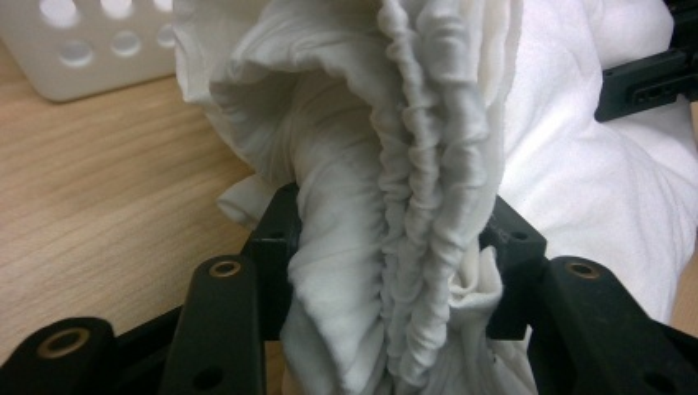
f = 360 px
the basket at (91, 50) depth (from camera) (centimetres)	11
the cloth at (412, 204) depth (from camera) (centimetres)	7
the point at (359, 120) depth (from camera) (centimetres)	8
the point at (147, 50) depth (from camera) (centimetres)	13
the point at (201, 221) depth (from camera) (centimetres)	12
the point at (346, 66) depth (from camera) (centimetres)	7
